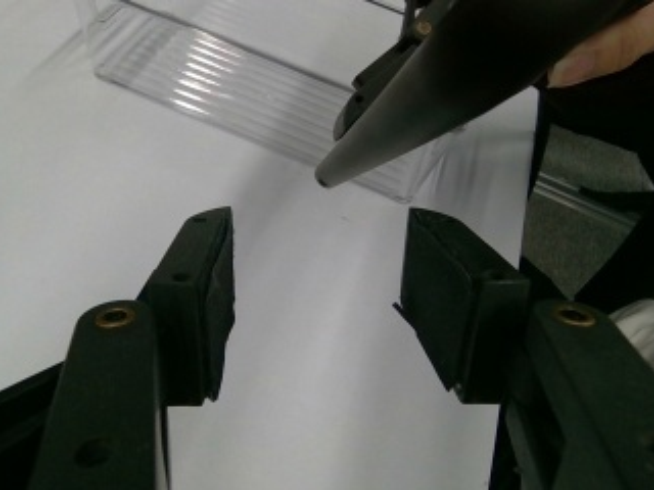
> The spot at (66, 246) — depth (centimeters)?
24.5 centimeters
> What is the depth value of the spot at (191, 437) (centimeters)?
21.2 centimeters
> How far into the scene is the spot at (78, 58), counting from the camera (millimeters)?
318 millimeters
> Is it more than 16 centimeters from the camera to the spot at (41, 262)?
Yes
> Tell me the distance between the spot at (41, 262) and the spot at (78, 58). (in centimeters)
17.3 centimeters
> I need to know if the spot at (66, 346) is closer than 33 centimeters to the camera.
Yes
